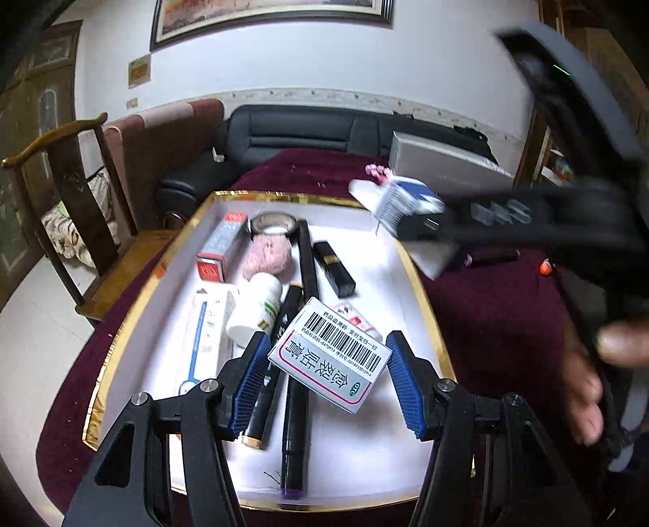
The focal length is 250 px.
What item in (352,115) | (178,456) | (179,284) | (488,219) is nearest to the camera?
(488,219)

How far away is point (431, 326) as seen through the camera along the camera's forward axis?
0.579ft

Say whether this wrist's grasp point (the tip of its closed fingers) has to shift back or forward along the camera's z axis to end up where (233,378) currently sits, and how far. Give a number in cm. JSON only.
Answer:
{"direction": "back", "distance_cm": 5.0}

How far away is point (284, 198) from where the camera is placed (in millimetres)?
308

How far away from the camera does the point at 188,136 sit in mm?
1142

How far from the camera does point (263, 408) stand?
0.446 ft

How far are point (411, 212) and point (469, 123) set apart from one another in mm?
1835

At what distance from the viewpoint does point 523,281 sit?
292mm

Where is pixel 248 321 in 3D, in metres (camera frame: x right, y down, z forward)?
(-0.053, 0.033, 0.164)

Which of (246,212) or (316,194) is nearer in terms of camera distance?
(246,212)

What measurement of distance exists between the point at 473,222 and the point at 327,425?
0.147 m

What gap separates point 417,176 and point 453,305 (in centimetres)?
34.6

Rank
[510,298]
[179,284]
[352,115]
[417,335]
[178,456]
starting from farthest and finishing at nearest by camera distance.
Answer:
[352,115] > [510,298] > [179,284] > [417,335] > [178,456]

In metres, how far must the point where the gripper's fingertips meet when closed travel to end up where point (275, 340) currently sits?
0.059

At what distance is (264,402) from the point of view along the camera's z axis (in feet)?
0.457

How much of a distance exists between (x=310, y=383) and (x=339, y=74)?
5.919 ft

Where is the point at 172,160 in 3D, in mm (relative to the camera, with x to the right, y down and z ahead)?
(-853, -634, 1090)

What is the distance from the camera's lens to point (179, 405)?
67 mm

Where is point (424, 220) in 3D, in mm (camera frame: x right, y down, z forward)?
(57, -31, 134)

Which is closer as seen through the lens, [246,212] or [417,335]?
[417,335]

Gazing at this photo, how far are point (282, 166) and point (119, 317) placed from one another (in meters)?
0.453

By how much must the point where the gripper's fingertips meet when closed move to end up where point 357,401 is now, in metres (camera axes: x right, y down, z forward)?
(0.014, 0.019, -0.036)

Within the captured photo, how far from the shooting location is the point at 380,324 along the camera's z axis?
0.707 ft

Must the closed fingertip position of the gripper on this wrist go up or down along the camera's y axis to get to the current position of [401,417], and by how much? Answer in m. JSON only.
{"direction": "down", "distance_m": 0.068}

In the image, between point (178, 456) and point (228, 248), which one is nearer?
point (178, 456)

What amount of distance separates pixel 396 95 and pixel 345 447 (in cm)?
182.5

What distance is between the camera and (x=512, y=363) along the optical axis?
186 mm
